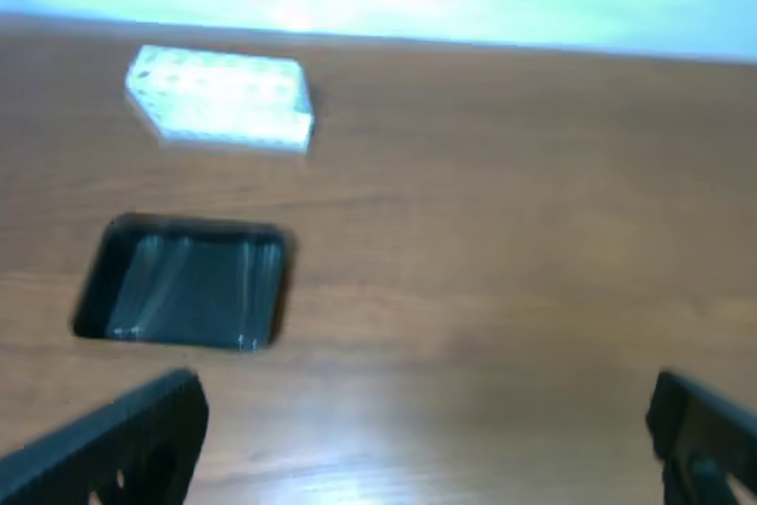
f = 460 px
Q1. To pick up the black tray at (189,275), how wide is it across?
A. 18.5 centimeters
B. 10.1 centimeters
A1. A

